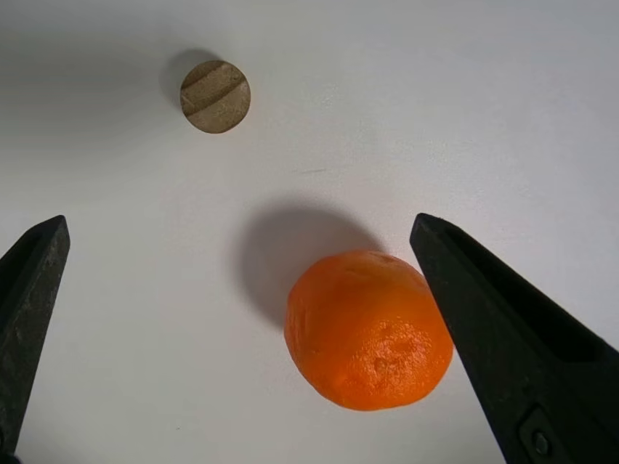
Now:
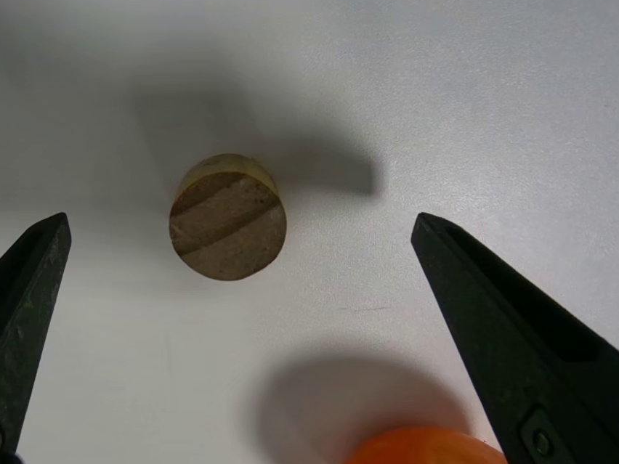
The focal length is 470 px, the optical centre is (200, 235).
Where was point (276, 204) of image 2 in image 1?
[243, 80]
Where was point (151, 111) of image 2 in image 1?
[168, 36]
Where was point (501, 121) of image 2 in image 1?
[383, 38]
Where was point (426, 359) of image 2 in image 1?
[354, 210]
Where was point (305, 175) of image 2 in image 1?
[265, 76]
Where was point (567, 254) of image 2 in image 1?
[436, 128]
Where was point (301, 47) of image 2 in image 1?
out of view
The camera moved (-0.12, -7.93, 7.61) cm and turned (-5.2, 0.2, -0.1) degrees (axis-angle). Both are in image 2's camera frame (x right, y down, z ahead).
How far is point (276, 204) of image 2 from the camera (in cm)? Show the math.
In image 1: (243, 80)
Lens distortion: small
Corrected for the turn = (243, 80) rotated by (5.2, -0.2, 0.1) degrees = (243, 31)
Disparity in y = 31 - 204 = -173 px
Pixels from centre = 31 - 235 = -204 px
Depth = (focal length * move down - pixels from centre * move ahead) / disparity = (470 * (-7.93) - (-204) * 7.61) / (-173) = (-3727.1 - (-1552.44)) / (-173) = -2174.66 / (-173) = 12.6 cm
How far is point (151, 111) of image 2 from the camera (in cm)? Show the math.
In image 1: (168, 36)
Lens distortion: small
Corrected for the turn = (168, 36) rotated by (5.2, -0.2, 0.1) degrees = (165, -17)
Disparity in y = -17 - 111 = -128 px
Pixels from centre = -17 - 235 = -252 px
Depth = (focal length * move down - pixels from centre * move ahead) / disparity = (470 * (-7.93) - (-252) * 7.61) / (-128) = (-3727.1 - (-1917.72)) / (-128) = -1809.38 / (-128) = 14.1 cm
